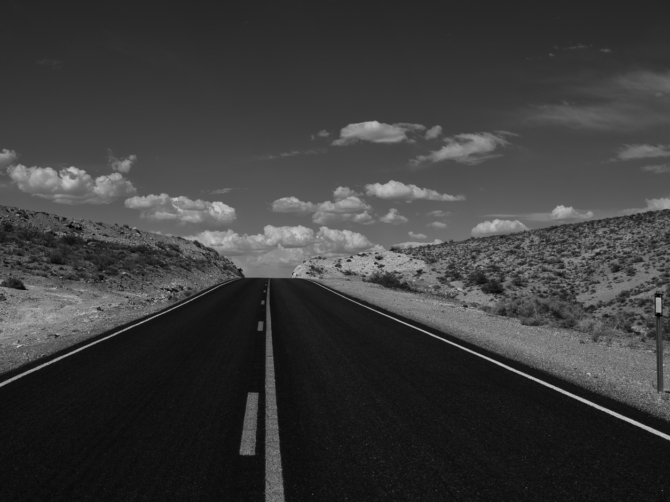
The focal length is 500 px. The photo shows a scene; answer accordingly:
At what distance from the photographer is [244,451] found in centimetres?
452

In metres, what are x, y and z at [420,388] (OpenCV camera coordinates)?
(1.18, 1.95, 7.22)

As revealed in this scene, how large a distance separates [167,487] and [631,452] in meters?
4.37

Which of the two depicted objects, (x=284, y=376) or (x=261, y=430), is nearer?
(x=261, y=430)

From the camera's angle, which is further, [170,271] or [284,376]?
[170,271]

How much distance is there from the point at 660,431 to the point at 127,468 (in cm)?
566

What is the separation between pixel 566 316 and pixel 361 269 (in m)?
47.9

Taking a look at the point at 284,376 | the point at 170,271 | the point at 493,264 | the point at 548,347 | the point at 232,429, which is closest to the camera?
the point at 232,429

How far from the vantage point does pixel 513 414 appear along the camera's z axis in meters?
6.17

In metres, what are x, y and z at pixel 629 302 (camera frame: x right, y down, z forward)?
(17.26, 3.05, 31.62)

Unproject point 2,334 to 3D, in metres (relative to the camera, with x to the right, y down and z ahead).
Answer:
(-9.94, 2.50, 13.88)

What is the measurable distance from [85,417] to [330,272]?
6369 centimetres

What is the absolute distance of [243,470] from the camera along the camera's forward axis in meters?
4.13

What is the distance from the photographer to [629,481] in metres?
4.45

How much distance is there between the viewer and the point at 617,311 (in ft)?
97.5

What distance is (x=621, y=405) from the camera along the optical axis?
7023 millimetres

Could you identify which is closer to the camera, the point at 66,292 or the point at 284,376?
the point at 284,376

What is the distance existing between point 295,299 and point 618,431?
18831 millimetres

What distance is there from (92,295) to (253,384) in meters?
19.2

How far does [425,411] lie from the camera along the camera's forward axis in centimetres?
607

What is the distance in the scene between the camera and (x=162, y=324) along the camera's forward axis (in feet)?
46.4

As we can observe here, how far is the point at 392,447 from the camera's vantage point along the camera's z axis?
4.82 m

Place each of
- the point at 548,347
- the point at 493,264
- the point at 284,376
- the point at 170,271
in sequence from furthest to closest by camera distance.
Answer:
the point at 493,264 → the point at 170,271 → the point at 548,347 → the point at 284,376
